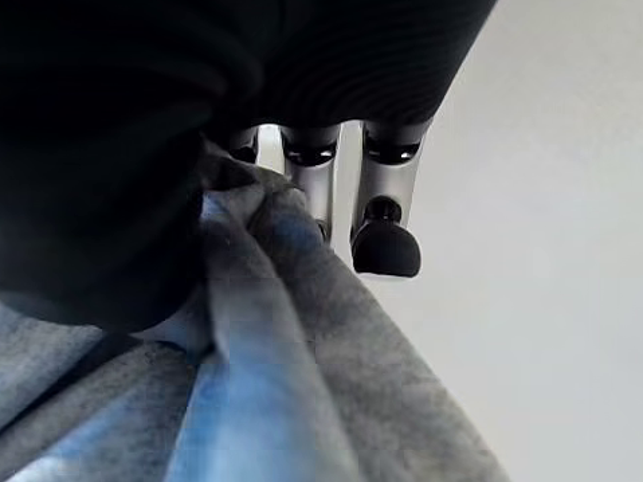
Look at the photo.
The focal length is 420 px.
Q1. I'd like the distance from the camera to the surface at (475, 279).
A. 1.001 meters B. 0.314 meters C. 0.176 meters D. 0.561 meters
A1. D.

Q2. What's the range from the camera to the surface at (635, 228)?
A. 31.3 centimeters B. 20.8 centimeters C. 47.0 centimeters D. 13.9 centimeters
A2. C.

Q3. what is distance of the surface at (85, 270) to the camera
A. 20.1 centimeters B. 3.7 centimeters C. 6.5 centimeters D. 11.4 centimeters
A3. C.

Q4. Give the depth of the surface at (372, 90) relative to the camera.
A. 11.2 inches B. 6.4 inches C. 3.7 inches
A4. C.

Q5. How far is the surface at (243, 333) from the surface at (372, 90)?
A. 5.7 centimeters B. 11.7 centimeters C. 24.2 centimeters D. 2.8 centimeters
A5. A.

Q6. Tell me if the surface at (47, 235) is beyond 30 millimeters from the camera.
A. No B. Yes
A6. B.

